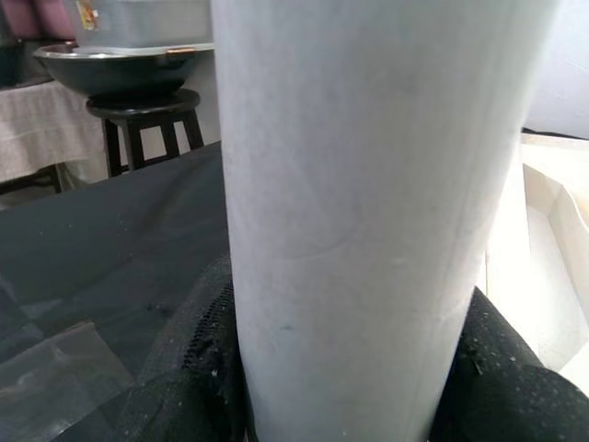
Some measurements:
1. From where this photo was taken, how far away is pixel (227,398) (cm)? Return JSON.
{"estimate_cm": 5.9}
2. From where this photo was taken, how far away is pixel (123,296) (cm)? Return JSON.
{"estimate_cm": 25.4}
3. From where this photo was taken, how far away is pixel (83,82) (cm)? Return JSON.
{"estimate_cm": 79.0}
4. From where this photo was taken, how far away is pixel (455,331) (cm)? Return JSON.
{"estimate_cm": 5.7}
5. From where this photo was taken, how far away is pixel (41,236) (cm)? Return JSON.
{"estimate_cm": 31.6}
6. From where this photo was taken, how far away is pixel (114,130) (cm)? Return JSON.
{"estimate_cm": 101.6}
